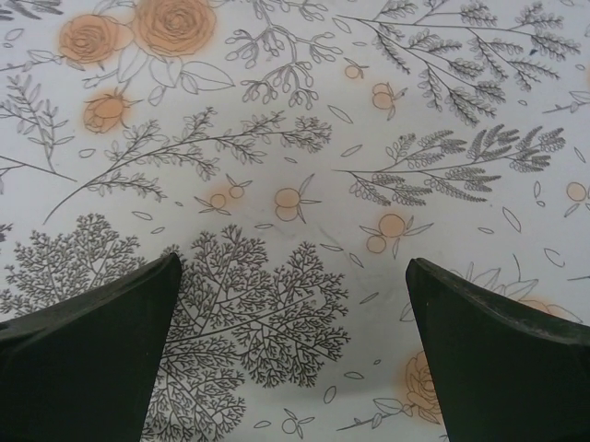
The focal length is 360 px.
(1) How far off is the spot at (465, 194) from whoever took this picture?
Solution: 16.5 cm
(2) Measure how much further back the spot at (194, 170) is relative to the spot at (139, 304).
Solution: 4.9 cm
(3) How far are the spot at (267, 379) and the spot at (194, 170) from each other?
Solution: 9.4 cm
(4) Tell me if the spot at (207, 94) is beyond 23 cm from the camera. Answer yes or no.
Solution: No
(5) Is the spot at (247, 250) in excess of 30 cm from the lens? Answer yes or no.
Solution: No
